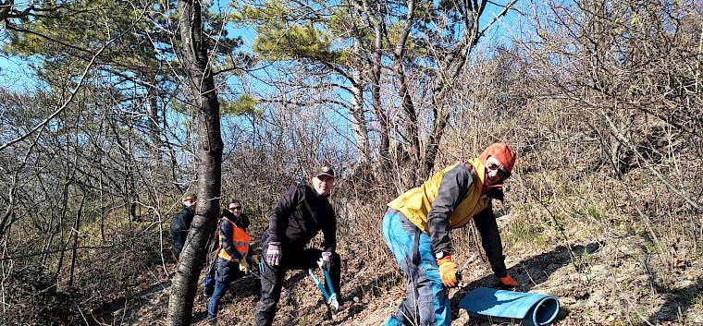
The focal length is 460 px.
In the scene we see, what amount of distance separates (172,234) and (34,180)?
11.4 ft

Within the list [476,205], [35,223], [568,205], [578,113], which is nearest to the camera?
[476,205]

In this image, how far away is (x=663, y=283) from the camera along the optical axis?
307 centimetres

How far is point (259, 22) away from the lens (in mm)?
8852

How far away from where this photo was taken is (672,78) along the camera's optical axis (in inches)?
118

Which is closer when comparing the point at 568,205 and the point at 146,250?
the point at 568,205

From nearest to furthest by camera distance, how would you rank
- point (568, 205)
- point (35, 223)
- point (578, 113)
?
1. point (578, 113)
2. point (568, 205)
3. point (35, 223)

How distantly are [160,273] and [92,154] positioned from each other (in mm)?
2284

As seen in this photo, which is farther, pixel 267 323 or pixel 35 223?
pixel 35 223

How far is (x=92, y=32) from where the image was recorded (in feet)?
16.7

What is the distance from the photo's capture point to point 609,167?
14.9 feet

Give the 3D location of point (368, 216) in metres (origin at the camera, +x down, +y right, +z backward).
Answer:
(0.65, 0.21, -5.59)

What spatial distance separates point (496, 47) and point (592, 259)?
2.53 m

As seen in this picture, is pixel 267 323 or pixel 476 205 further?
pixel 267 323

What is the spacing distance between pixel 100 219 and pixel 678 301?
28.3 feet

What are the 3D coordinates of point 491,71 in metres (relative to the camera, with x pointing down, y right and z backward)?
(-0.95, 1.45, -4.78)

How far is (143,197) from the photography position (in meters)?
9.59

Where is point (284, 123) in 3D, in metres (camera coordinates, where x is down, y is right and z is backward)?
(-0.64, -1.08, -7.47)

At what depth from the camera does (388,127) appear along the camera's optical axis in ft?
16.0

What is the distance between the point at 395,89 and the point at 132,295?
5.31m

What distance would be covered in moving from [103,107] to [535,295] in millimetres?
5601

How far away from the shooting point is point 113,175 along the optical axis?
8422 millimetres

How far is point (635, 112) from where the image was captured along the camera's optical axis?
140 inches
